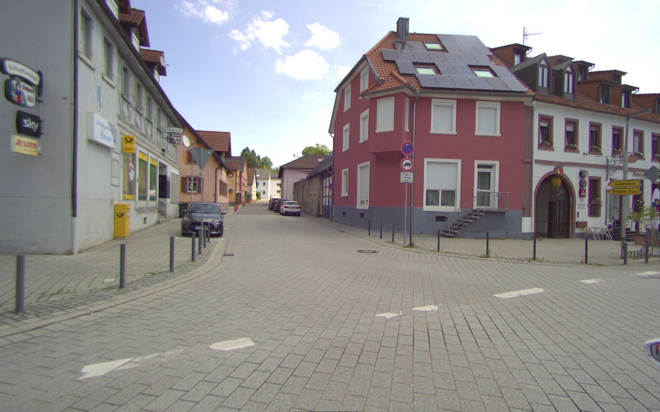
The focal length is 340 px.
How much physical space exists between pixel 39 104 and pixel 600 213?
28620 mm

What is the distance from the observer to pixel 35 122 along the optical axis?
354 inches

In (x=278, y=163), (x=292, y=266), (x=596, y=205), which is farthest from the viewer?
(x=278, y=163)

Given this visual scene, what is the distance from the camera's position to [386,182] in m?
19.5

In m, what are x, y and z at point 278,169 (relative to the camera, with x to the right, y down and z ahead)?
(-10.90, -7.75, 68.91)

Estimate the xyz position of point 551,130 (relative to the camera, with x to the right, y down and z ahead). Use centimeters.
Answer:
(1315, -452, 2032)

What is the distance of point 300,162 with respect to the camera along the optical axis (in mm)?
62821

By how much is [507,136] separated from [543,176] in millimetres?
6129

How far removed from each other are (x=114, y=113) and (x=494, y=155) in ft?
60.7

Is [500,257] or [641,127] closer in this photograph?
[500,257]

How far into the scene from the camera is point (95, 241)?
36.2 ft

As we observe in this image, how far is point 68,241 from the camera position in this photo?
30.6 ft

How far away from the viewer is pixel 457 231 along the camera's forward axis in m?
17.9

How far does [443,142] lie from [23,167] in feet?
57.9

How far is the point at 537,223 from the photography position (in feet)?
77.3

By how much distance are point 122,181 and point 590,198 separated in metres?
26.3

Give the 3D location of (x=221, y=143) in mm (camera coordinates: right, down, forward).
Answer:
(-12454, -7070, 38075)

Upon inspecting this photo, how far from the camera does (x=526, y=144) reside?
19.4 metres

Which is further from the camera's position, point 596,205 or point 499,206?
point 596,205

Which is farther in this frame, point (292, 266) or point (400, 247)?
point (400, 247)

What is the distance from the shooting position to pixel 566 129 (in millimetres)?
21490

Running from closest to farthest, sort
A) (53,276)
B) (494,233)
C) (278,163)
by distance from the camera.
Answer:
1. (53,276)
2. (494,233)
3. (278,163)

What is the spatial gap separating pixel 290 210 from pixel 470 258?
2498cm
